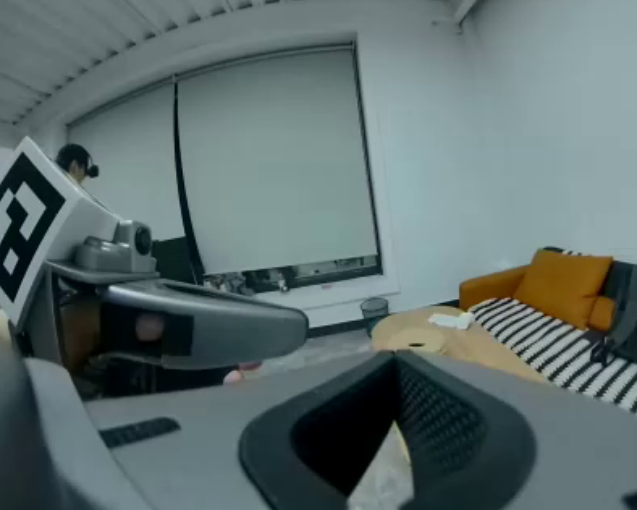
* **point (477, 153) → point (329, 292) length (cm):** 184.3
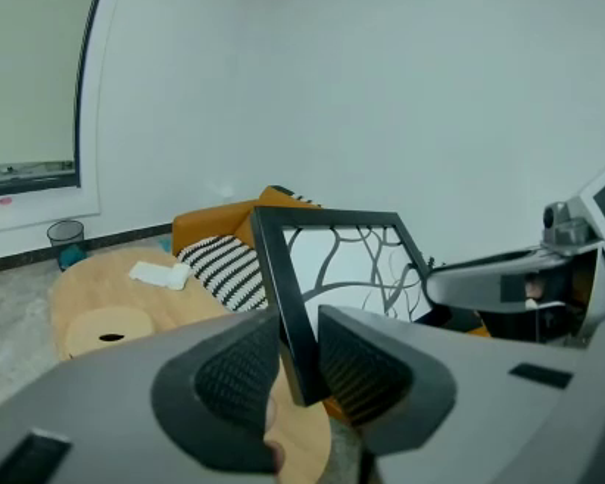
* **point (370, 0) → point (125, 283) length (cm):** 174.3
